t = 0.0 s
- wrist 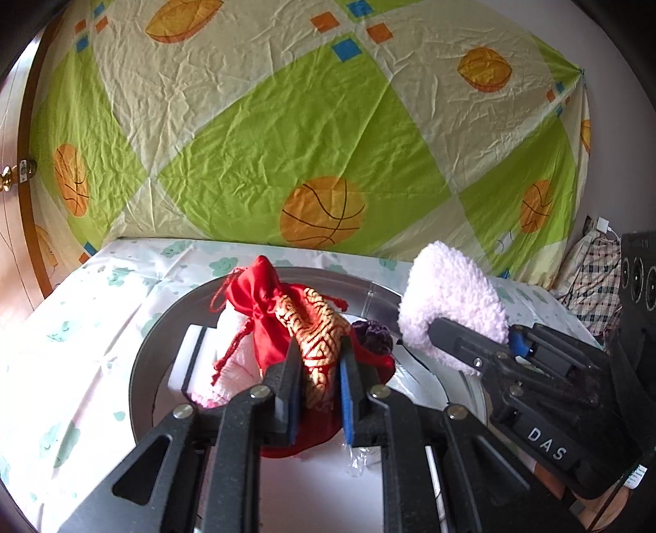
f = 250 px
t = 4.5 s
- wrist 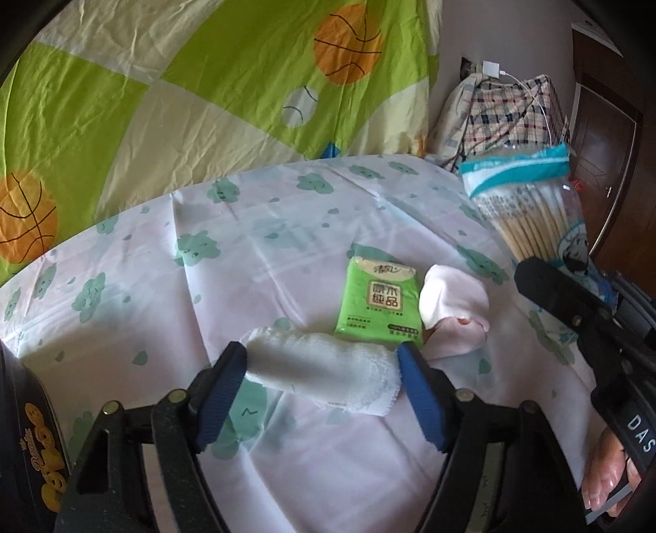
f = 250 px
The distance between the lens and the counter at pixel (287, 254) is 0.212m.
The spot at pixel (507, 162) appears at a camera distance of 0.064m.
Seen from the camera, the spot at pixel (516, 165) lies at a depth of 0.061m.
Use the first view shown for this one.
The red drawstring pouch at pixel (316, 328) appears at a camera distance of 0.110m.
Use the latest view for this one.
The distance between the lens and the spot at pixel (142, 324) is 0.151m.
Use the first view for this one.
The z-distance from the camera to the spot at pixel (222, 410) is 0.075m.
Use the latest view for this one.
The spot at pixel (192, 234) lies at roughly 0.227m from the camera.
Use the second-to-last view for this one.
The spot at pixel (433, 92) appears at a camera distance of 0.306m.
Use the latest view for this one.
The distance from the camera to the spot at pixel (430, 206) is 0.297m.
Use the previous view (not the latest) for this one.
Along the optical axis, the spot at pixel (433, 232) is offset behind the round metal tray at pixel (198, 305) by 0.281m.
